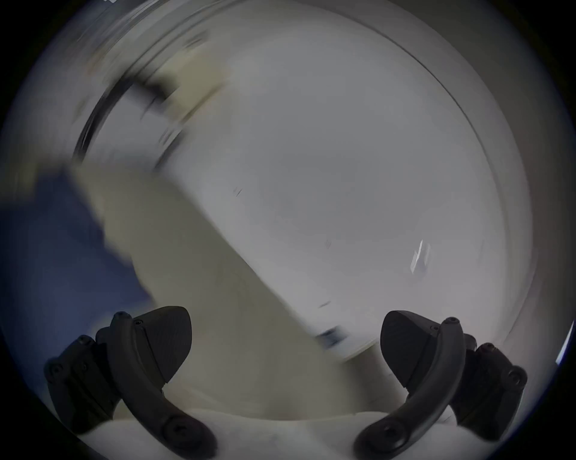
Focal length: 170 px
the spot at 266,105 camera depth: 0.966 m
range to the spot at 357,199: 1.025 m
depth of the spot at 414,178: 0.989 m
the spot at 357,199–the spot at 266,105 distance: 0.894 m
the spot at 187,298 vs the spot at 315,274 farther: the spot at 315,274
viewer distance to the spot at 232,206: 1.051 m
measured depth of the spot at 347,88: 0.923 m
